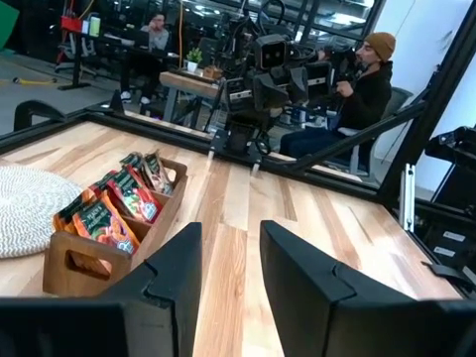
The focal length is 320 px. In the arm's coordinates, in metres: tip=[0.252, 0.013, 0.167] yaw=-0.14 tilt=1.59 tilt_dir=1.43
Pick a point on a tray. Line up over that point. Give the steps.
Tray: at (86, 264)
Going straight down, the gripper lands: below the image
Error right in the image: about -0.081 m
Error up in the image: about 0.141 m
Image right, in the arm's axes = (cos(yaw), sin(yaw)) = (cos(-0.14), sin(-0.14)) = (0.990, -0.140)
Image up, in the arm's axes = (-sin(yaw), cos(yaw)) = (0.140, 0.990)
Move = error right * image right + error up * image up = -0.081 * (0.990, -0.140) + 0.141 * (0.140, 0.990) = (-0.060, 0.151) m
Goal = tip + move = (0.252, 0.013) + (-0.060, 0.151) = (0.192, 0.164) m
Length of the move = sqrt((-0.060)^2 + 0.151^2) = 0.162 m
Lined up before the move (within 0.02 m)? 0.162 >= 0.02, so no
